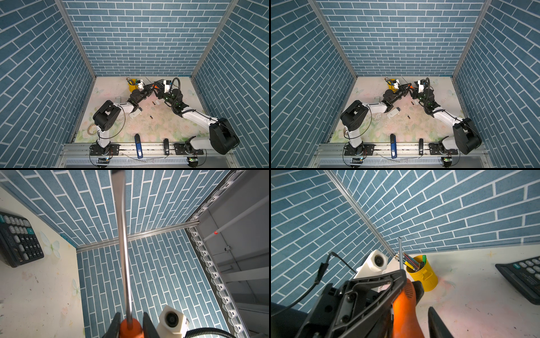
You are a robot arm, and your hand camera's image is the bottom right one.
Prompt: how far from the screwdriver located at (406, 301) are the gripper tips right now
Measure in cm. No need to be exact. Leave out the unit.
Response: 2

